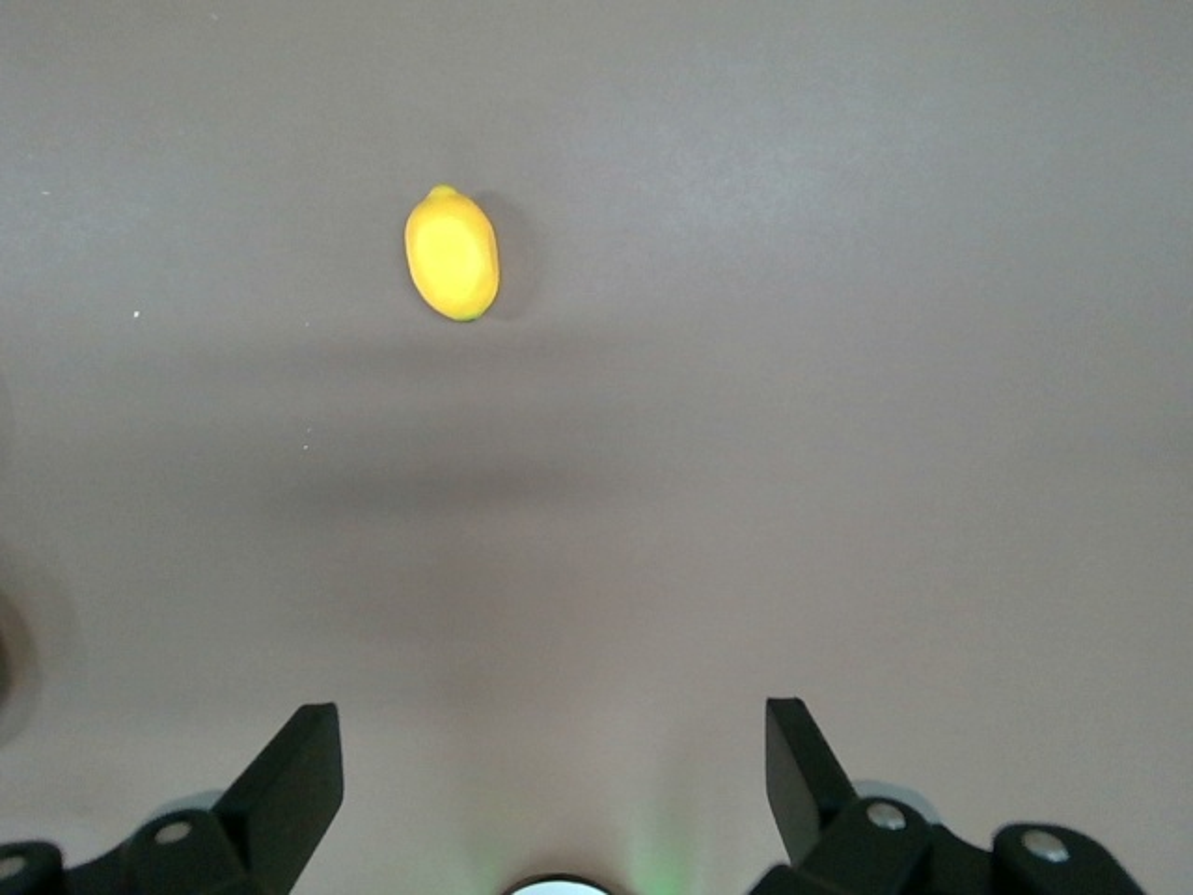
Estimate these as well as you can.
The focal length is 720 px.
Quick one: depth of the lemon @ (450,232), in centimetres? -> 47.6 centimetres.
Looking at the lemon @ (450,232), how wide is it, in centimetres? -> 5.9 centimetres.
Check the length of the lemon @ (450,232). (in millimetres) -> 91 millimetres.
